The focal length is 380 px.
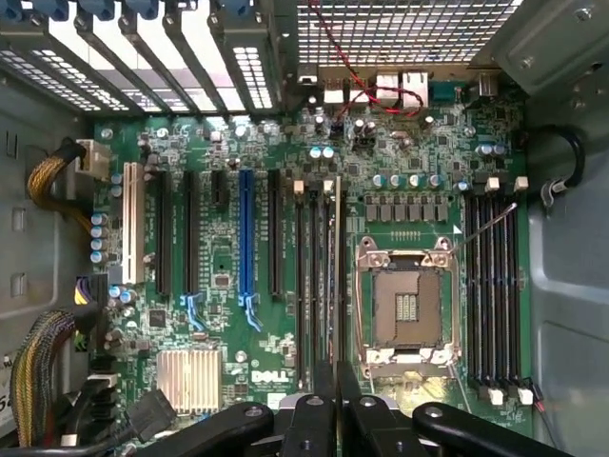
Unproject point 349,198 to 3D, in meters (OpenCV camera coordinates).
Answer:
(0.034, -0.026, 0.278)

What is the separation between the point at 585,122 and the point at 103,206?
326 mm

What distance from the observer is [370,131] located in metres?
0.276

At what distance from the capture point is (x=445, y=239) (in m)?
0.274

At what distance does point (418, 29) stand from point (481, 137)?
11.0 cm

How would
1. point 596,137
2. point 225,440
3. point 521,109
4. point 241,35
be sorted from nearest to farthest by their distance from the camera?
point 225,440, point 241,35, point 596,137, point 521,109

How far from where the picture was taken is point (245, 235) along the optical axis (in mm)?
269

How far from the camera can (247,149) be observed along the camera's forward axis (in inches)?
11.03

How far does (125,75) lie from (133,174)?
7.3cm

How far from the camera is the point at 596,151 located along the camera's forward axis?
215 millimetres

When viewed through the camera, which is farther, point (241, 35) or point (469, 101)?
point (469, 101)

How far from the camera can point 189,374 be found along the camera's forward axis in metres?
0.267

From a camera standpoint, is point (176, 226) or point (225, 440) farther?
point (176, 226)

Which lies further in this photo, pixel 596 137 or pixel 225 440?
pixel 596 137

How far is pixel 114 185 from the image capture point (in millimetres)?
275

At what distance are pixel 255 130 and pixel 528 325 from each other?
248mm

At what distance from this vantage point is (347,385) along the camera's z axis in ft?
0.380

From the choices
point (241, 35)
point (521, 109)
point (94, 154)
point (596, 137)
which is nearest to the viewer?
point (241, 35)

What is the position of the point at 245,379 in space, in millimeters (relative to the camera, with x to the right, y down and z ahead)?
(-42, 107, 274)

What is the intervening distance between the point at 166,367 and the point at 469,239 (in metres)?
0.228

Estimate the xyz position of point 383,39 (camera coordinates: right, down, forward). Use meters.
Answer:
(0.046, -0.112, 0.215)

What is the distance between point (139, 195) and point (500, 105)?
0.276m

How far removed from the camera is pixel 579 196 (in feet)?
0.756
